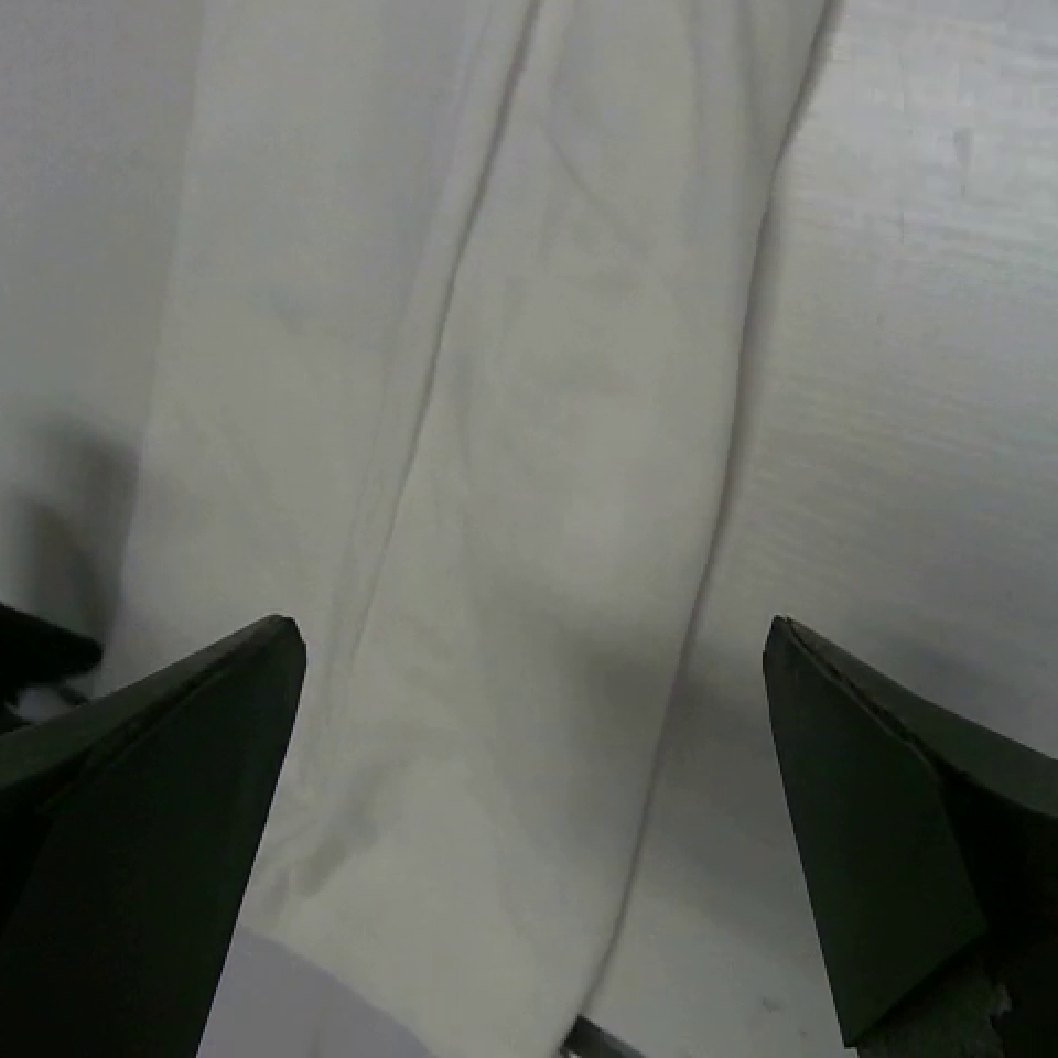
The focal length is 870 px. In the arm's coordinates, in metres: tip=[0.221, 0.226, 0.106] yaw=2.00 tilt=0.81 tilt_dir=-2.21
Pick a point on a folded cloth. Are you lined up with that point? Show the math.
Folded cloth: pixel (505, 441)
Going straight down, the gripper lands at: (703, 544)
Error right in the image ~ -0.060 m
Error up in the image ~ 0.024 m
Image right, in the arm's axes = (cos(yaw), sin(yaw)) = (cos(2.00), sin(2.00)) = (-0.416, 0.909)
Image up, in the arm's axes = (-sin(yaw), cos(yaw)) = (-0.909, -0.416)
Move = error right * image right + error up * image up = -0.060 * (-0.416, 0.909) + 0.024 * (-0.909, -0.416) = (0.003, -0.065) m
Target = tip + move = (0.221, 0.226) + (0.003, -0.065) = (0.224, 0.161) m
Length of the move = sqrt(0.003**2 + (-0.065)**2) = 0.065 m
Lined up (within 0.02 m)? 0.065 >= 0.02, so no
